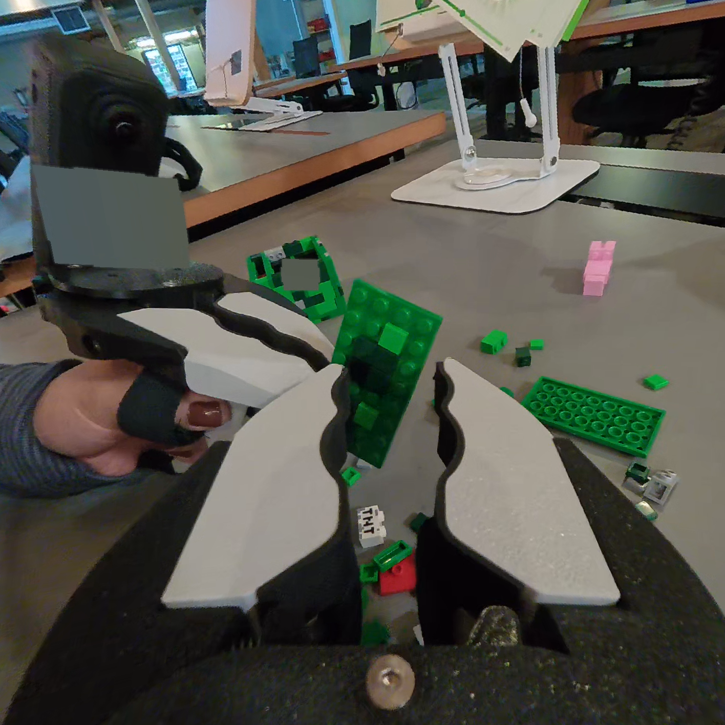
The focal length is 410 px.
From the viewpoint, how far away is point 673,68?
175.0cm

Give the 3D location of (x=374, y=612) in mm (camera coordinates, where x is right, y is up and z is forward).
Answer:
(5, -101, 158)

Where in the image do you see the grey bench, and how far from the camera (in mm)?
[704,278], 277 mm

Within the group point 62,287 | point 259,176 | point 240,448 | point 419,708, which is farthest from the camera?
point 259,176

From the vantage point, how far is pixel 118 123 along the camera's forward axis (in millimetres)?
185

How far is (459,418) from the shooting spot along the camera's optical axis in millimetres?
98

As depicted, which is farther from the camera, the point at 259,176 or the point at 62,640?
the point at 259,176

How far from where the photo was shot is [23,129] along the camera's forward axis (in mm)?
3539

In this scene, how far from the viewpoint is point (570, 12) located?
0.32 m

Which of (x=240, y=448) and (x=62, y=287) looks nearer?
(x=240, y=448)

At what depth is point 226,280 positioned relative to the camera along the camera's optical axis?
22.9 centimetres

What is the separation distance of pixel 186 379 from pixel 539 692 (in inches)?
5.58

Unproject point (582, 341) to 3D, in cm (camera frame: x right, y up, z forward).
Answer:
(14.3, 1.2, 25.6)

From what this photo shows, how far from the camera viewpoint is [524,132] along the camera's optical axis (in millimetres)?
2224

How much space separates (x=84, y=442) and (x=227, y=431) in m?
0.08

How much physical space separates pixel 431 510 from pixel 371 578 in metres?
0.04

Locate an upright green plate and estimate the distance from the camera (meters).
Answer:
[384, 362], 0.139 meters

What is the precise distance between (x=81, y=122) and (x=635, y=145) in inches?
96.87

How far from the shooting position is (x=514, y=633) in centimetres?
5.3
